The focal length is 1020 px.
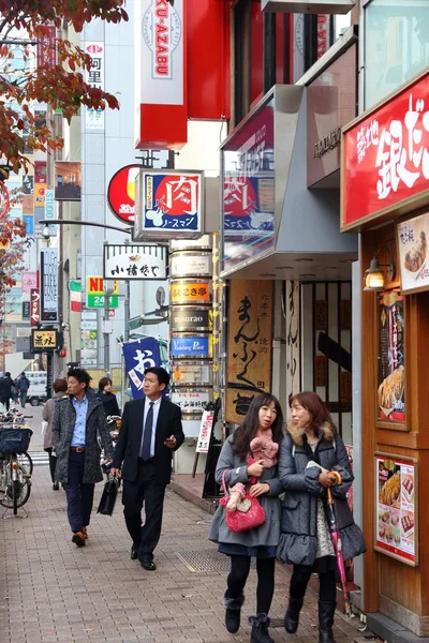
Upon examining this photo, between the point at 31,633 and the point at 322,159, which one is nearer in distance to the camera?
the point at 31,633

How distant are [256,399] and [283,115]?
3.63 m

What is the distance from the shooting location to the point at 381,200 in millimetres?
7281

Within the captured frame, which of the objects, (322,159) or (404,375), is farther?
(322,159)

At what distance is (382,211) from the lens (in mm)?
7203

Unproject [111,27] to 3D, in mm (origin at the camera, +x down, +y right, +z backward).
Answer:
(-12349, -4341, -42969)

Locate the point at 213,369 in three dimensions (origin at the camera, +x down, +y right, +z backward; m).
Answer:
(0.88, -0.01, -18.84)

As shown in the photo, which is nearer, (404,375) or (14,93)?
(404,375)

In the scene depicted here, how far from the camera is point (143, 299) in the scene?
36812mm

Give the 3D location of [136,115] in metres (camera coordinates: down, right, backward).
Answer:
(-3.14, -1.18, -15.59)

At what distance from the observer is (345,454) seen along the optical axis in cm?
718

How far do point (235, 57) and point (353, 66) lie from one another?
7.15 m

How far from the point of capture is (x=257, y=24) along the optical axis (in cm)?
1430

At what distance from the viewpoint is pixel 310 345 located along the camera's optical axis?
12.8 metres

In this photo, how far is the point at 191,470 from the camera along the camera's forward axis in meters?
19.5

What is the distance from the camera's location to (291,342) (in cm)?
1338

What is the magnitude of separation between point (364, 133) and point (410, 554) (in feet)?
10.2

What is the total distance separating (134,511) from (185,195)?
20.5 feet

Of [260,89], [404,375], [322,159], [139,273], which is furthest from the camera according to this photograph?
[139,273]

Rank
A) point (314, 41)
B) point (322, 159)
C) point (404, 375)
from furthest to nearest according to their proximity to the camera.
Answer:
1. point (314, 41)
2. point (322, 159)
3. point (404, 375)

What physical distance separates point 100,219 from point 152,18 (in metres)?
28.9

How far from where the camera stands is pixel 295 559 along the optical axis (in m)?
6.89

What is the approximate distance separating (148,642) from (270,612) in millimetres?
1286
